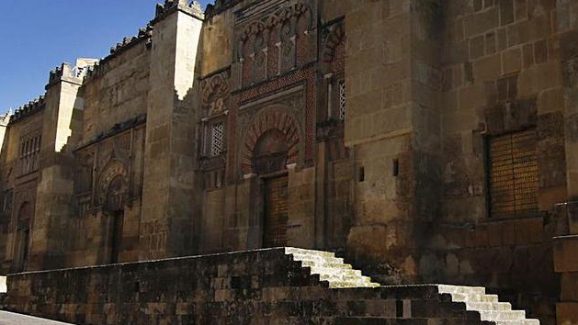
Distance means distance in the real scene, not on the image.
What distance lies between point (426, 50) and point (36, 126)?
2203 centimetres

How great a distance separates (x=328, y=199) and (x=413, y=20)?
426cm

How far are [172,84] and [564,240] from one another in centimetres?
1285

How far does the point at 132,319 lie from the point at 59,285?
426 cm

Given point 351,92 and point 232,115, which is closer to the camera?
point 351,92

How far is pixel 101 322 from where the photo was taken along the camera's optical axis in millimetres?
14971

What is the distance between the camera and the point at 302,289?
33.2 feet

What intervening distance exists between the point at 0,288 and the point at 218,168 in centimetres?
955

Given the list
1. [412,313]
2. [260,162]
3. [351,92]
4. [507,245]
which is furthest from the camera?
[260,162]

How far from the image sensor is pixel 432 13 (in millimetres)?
12317

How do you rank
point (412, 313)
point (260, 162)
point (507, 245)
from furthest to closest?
point (260, 162) > point (507, 245) > point (412, 313)

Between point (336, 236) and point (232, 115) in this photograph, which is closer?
point (336, 236)

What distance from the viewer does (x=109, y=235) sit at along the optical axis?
70.3ft

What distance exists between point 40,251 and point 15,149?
8.52 meters

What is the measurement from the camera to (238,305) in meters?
11.3

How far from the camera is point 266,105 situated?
16.1 meters

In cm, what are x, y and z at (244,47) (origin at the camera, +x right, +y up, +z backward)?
(-117, 317, -1745)

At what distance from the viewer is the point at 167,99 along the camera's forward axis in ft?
60.8

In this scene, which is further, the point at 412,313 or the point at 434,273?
the point at 434,273

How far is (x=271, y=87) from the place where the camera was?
1605 cm

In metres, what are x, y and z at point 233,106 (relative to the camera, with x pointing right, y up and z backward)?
(-1.46, 1.53, -17.21)

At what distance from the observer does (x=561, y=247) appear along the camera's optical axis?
850cm

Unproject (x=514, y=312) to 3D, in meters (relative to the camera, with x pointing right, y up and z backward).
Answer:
(3.17, -2.12, -8.39)
